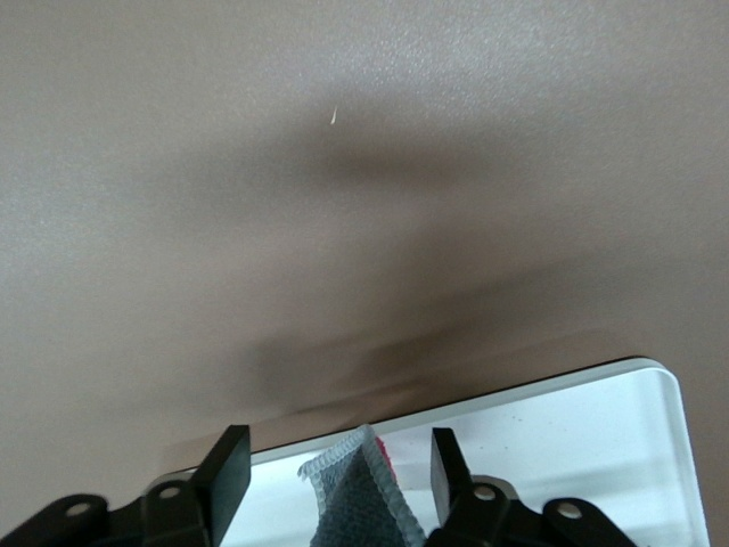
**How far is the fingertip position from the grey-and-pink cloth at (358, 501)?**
24 mm, roughly.

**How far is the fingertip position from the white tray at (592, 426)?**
101 mm, roughly.

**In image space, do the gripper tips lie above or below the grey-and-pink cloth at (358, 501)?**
In the camera image, the gripper tips are above the grey-and-pink cloth at (358, 501).

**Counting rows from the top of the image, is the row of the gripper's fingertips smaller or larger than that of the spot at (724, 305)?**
The row number is larger for the gripper's fingertips.

